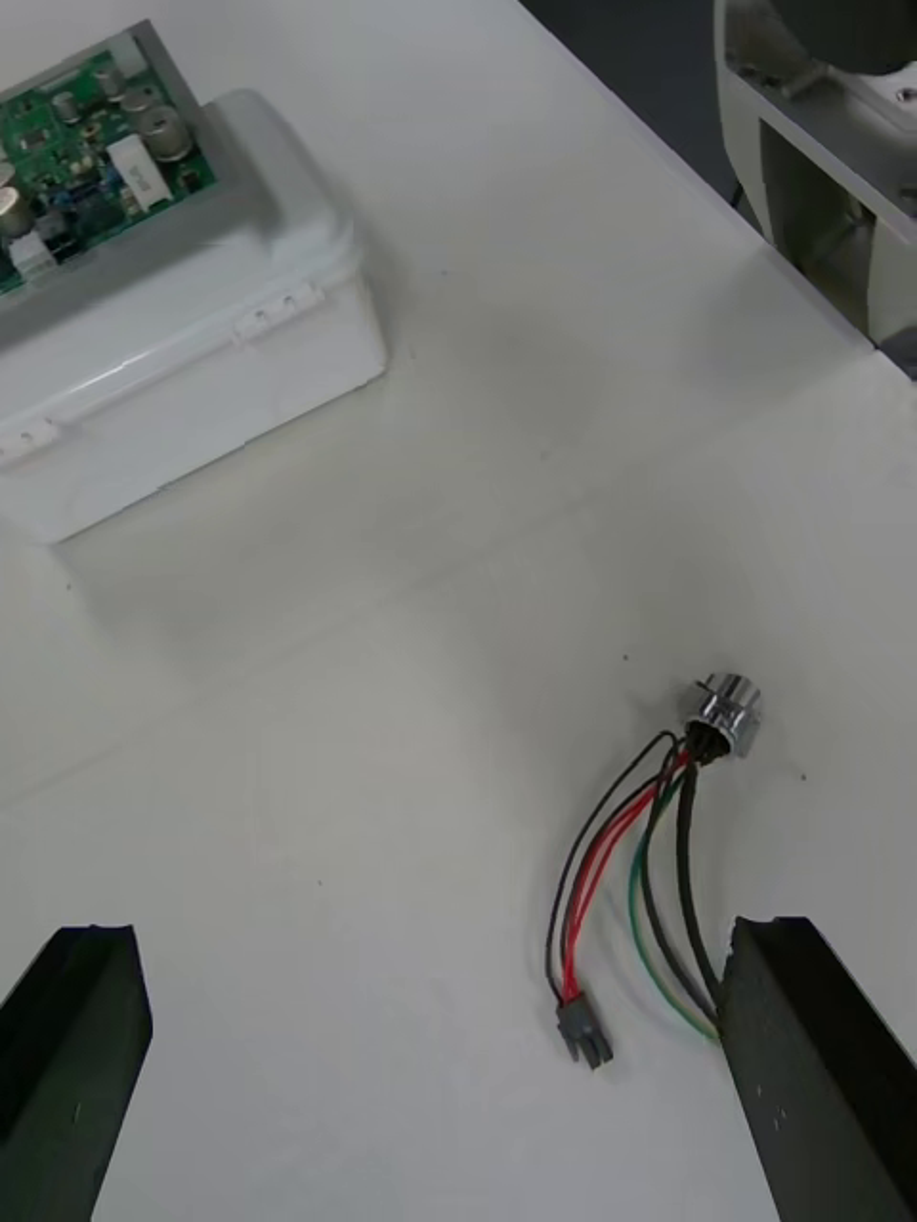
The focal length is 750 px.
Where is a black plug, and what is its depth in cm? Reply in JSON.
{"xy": [577, 1020], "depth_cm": 30.7}
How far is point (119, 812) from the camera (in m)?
0.379
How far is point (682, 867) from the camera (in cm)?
32.6
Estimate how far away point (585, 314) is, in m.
0.459
